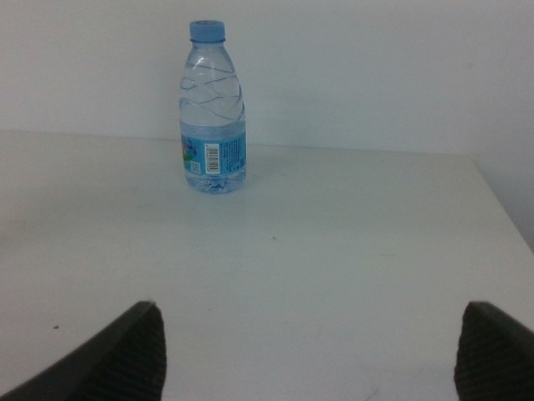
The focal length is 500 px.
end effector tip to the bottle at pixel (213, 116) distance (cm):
39.2
